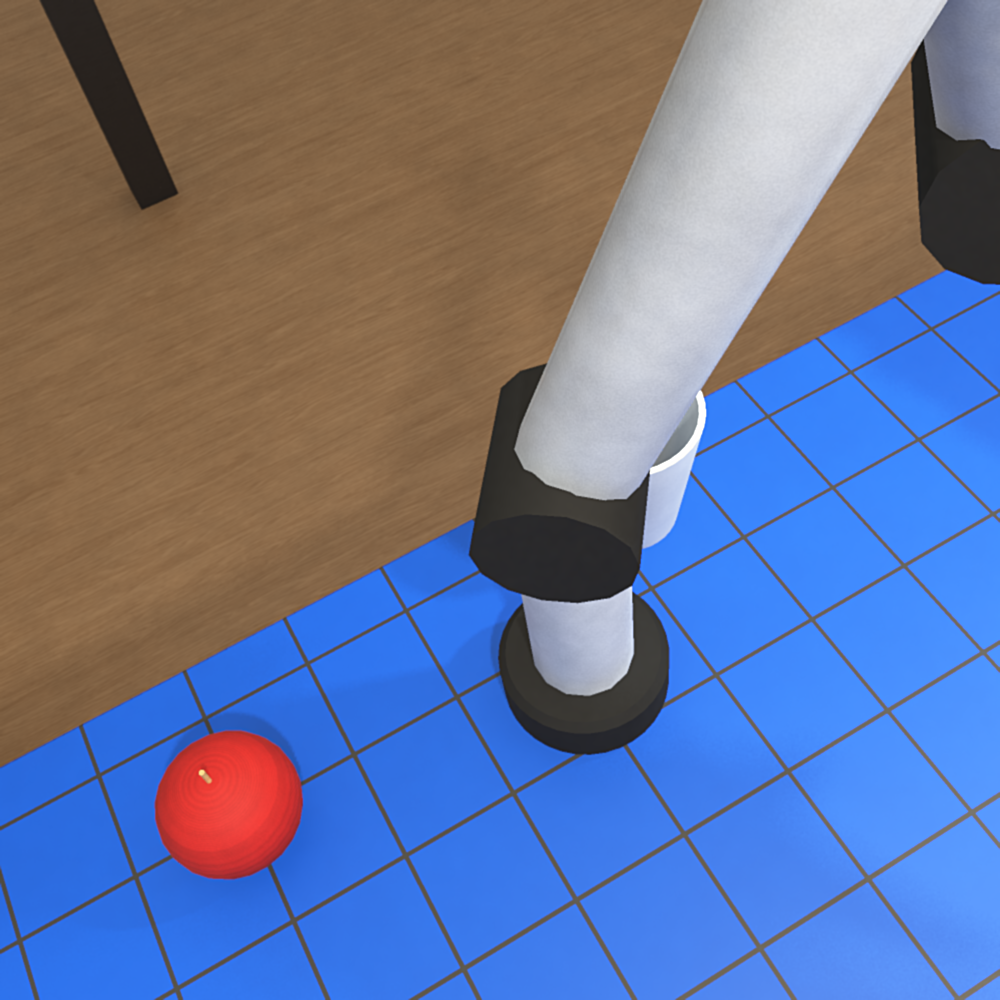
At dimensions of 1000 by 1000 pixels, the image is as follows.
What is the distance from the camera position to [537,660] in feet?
1.803

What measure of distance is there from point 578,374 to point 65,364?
5.291 feet

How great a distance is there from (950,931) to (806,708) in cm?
11.7

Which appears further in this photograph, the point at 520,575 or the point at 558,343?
the point at 520,575

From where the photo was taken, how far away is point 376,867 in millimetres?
552

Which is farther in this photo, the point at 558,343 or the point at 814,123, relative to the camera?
the point at 558,343

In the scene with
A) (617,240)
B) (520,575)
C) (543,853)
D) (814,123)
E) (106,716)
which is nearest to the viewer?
(814,123)

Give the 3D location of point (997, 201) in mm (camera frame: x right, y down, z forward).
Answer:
(146, -87, 341)

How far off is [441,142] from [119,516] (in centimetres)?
85.4

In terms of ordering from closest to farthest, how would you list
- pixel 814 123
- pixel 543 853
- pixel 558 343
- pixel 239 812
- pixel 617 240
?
pixel 814 123
pixel 617 240
pixel 558 343
pixel 239 812
pixel 543 853

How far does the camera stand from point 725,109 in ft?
0.885

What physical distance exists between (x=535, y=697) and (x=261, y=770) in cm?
13.1

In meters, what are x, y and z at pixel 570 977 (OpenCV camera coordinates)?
(0.031, 0.212, 0.516)

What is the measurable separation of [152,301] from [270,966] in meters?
1.502

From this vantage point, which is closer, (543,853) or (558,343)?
(558,343)

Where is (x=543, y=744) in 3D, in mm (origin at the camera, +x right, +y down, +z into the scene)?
(22, 121, 577)

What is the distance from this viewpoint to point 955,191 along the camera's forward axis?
34.0 centimetres

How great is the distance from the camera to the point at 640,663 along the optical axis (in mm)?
557

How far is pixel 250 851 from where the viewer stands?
518 mm

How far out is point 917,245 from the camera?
175.3 centimetres

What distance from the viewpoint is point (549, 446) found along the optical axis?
397 mm

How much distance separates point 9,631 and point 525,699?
119.9 centimetres

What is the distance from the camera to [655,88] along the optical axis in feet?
6.626
